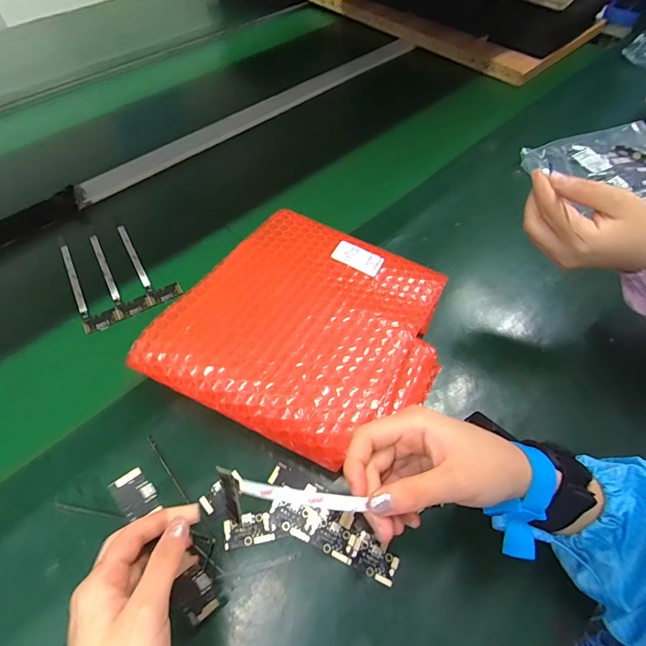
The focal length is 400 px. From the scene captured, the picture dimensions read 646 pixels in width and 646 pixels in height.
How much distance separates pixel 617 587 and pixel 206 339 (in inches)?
13.50

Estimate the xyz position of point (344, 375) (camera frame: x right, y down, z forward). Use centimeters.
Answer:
(1.9, 4.5, 34.5)

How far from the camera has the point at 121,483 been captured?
0.902 feet

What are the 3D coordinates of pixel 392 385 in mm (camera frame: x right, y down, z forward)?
(61, 55, 350)

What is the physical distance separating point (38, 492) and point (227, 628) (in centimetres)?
18.9

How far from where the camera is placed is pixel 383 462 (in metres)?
0.25

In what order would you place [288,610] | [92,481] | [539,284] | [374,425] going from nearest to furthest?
[374,425] → [288,610] → [92,481] → [539,284]

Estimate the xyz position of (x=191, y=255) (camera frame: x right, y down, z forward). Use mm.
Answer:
(-165, -85, 500)

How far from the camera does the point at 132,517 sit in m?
0.27

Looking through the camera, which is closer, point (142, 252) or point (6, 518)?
point (6, 518)

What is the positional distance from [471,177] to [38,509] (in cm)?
62.3

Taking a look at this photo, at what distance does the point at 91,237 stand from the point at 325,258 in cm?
32.3

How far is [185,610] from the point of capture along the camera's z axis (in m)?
0.26

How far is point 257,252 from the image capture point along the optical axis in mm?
409

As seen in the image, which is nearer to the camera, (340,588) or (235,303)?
(340,588)

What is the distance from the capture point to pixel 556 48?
746mm

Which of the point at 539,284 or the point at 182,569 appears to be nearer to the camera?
the point at 182,569

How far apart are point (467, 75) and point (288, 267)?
646 mm

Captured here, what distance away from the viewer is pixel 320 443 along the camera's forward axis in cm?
31.8

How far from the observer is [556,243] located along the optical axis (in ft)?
1.16

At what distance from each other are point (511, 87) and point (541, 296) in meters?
0.47

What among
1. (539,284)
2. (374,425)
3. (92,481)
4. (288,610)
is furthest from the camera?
(539,284)

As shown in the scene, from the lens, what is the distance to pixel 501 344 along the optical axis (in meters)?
0.43
